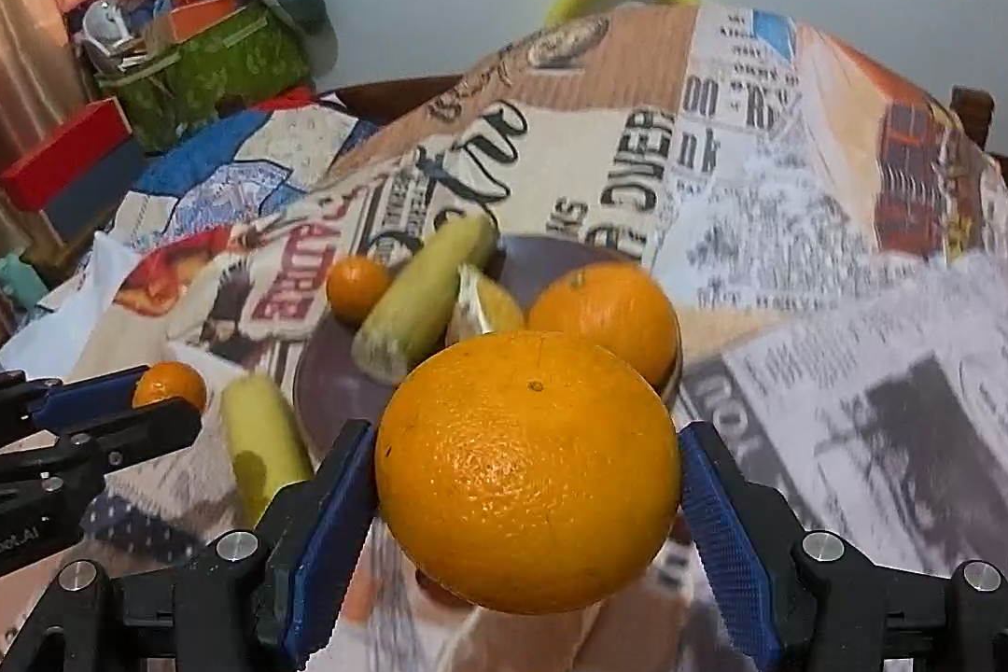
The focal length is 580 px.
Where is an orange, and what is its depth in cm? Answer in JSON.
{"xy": [528, 475], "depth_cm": 9.5}
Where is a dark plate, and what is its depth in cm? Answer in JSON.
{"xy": [331, 391], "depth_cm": 28.6}
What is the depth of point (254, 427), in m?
0.250
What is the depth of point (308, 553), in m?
0.075
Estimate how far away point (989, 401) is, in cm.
22.3
